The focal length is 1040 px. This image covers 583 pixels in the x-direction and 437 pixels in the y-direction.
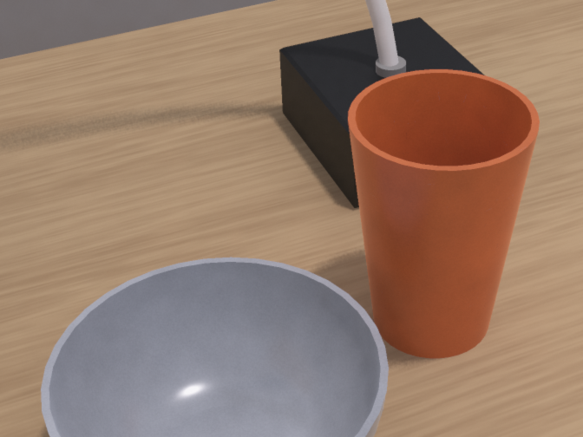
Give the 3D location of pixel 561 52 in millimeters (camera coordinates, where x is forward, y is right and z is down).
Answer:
(682, 178, -109)

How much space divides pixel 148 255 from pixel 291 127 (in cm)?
13.8

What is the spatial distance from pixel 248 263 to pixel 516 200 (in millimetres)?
114

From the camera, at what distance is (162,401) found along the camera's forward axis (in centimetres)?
44.2

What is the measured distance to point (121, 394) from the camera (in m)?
0.432

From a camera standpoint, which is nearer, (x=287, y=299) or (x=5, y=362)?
(x=287, y=299)

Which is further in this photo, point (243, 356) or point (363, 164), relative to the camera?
point (243, 356)

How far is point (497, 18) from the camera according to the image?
0.724 m

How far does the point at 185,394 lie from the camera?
446 millimetres

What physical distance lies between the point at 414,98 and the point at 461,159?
0.037 meters

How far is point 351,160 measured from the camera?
0.538 meters

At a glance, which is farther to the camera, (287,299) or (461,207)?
(287,299)

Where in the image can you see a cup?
[438, 210]

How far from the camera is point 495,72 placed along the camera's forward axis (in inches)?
26.18

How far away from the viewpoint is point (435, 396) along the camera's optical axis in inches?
17.62

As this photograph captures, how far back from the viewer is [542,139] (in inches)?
23.71

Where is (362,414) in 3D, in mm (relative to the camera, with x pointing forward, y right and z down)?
(405, 28, 76)

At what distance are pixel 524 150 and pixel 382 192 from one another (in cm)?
5.7
